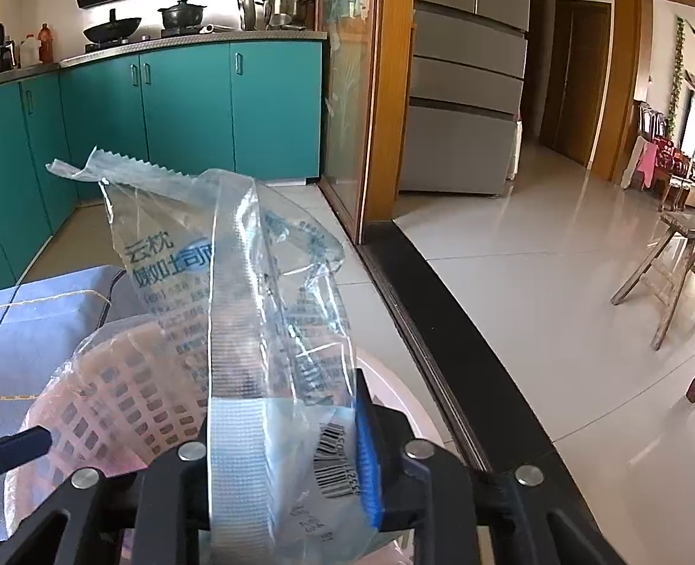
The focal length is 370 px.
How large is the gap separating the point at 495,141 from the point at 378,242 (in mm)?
999

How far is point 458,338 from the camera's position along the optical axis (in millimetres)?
994

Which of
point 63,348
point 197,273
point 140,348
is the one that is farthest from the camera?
point 63,348

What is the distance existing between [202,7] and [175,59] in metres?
0.422

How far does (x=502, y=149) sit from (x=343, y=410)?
206.8 centimetres

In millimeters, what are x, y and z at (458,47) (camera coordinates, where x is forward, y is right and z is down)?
(1424, 556, -1107)

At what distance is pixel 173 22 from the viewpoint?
4.358 feet

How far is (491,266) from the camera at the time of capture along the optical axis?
1.365 m

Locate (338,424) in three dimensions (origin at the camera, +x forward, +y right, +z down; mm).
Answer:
(91, -2, 37)

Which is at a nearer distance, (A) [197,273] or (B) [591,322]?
(A) [197,273]

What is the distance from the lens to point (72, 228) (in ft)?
4.255

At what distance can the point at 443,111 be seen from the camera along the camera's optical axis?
160.4 cm

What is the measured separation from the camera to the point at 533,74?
3.763 meters

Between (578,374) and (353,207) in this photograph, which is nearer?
(578,374)

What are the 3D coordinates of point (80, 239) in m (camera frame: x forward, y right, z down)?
(1.232, -1.112, -0.187)

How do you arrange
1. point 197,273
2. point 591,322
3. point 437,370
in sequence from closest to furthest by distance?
point 197,273
point 437,370
point 591,322

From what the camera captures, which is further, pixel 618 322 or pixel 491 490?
pixel 618 322

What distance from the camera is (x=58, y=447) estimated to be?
0.576 feet

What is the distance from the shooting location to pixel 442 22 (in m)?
1.338

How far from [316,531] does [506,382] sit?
0.917 metres

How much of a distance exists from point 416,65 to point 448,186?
2.193ft

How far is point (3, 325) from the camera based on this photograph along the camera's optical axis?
289mm

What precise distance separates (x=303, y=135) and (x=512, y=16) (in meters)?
1.295
